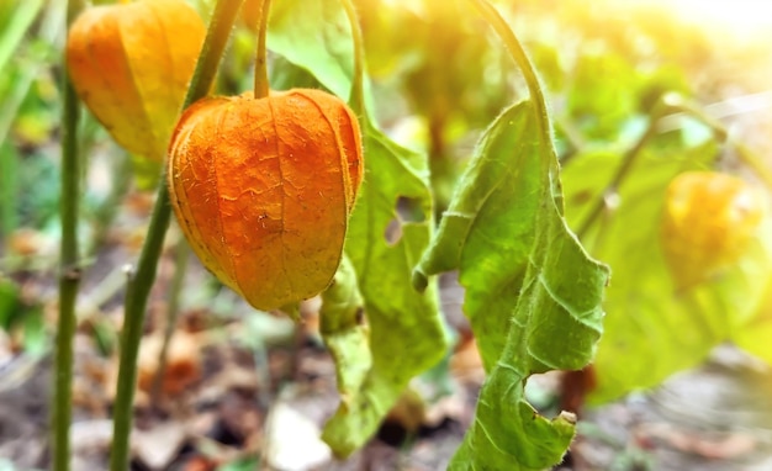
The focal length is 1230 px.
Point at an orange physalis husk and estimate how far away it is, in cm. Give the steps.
Position in the image: (266, 190)
Endpoints: (262, 99), (271, 308)
Size in pixels = sqrt((271 - 262)**2 + (308 - 99)**2) = 209 px
Actual size ~ 4.5 cm
Depth = focal length * actual size / size in pixels = 1230 * 4.5 / 209 = 26.5 cm
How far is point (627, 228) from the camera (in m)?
0.449
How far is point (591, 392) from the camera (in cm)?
47.1
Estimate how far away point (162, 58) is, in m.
0.321
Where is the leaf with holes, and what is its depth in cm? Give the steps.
Position in the image: (390, 286)
Endpoints: (365, 442), (397, 146)
Size in pixels = sqrt((397 - 365)**2 + (442 - 146)**2) = 298 px
Actual size ~ 8.0 cm
Depth = focal length * actual size / size in pixels = 1230 * 8.0 / 298 = 33.0 cm
